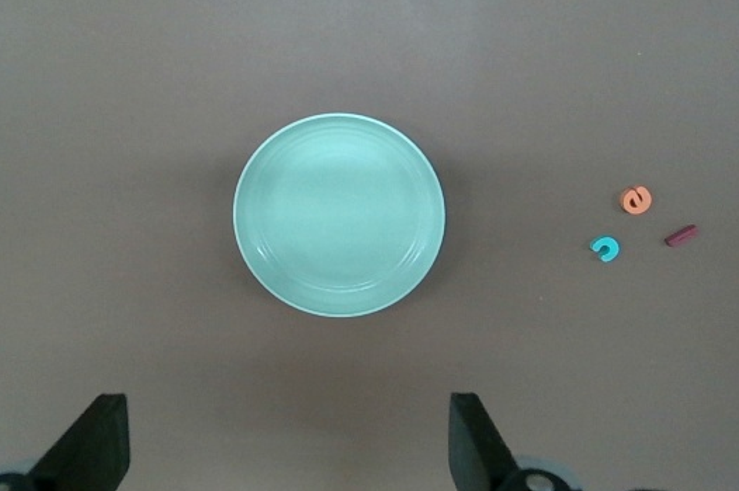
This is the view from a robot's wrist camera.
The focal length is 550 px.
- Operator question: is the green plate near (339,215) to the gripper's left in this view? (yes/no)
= no
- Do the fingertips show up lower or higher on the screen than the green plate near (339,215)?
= lower
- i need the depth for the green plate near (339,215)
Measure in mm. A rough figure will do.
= 529
